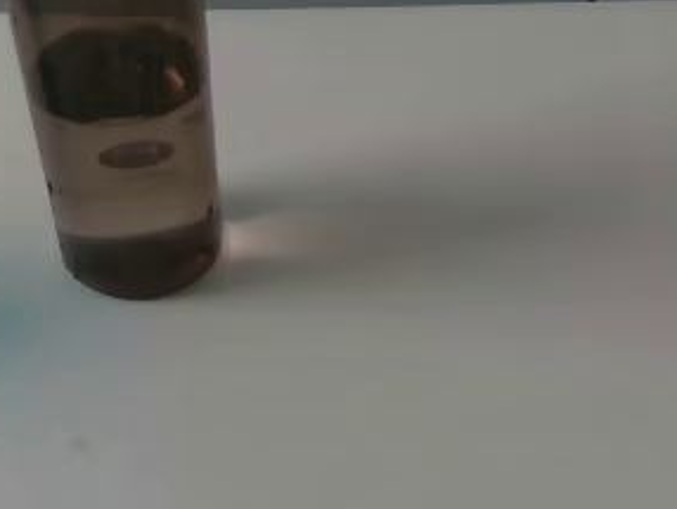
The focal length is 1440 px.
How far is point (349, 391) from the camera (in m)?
0.491
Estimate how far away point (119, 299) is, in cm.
52.5
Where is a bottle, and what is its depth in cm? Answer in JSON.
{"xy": [102, 93], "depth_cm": 46.5}
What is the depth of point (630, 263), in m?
0.530
